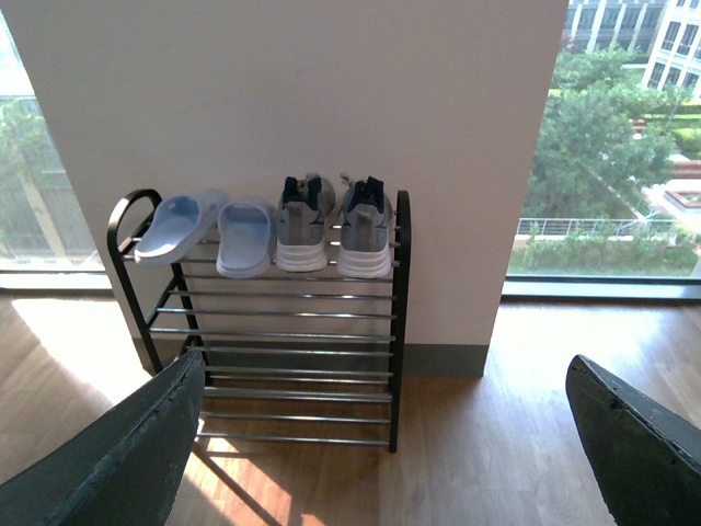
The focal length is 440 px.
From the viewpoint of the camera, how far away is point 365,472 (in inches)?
36.01

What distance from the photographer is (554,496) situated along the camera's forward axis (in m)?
0.882

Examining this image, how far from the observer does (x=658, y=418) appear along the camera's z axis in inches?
3.03

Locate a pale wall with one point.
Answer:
[330, 99]

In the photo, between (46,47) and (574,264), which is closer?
(46,47)

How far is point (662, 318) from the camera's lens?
134.2 cm

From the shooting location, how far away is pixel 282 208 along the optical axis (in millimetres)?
685

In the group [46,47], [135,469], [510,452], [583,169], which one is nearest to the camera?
[135,469]

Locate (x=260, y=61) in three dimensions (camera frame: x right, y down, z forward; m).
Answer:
(-0.145, -0.331, 0.695)

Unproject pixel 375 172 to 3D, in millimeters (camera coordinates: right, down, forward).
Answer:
(44, -171, 781)

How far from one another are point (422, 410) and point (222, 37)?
34.45 inches

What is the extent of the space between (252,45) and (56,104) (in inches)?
14.35

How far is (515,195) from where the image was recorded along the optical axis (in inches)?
31.71

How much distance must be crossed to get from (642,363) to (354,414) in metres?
0.818

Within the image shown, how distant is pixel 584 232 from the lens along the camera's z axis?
1.322 metres

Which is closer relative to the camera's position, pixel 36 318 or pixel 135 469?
pixel 135 469

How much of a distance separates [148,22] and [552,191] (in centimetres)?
106.8

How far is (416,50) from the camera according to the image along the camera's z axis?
0.678 m
